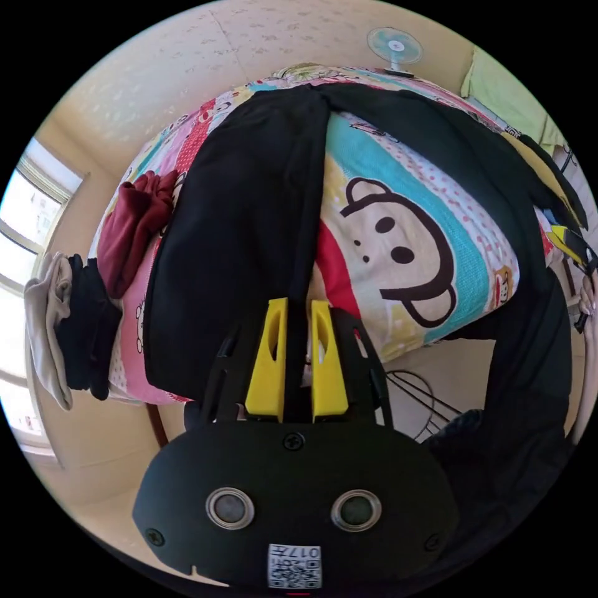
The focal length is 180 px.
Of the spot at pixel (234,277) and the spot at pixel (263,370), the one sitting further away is the spot at pixel (234,277).
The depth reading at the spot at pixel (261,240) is 6.8 inches.
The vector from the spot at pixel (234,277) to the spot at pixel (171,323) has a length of 3.8 inches.
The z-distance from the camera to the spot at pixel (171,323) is 6.6 inches.
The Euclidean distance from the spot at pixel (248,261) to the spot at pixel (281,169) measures 5.5 inches.
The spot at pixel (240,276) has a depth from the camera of 6.5 inches.
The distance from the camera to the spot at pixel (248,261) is 6.6 inches.
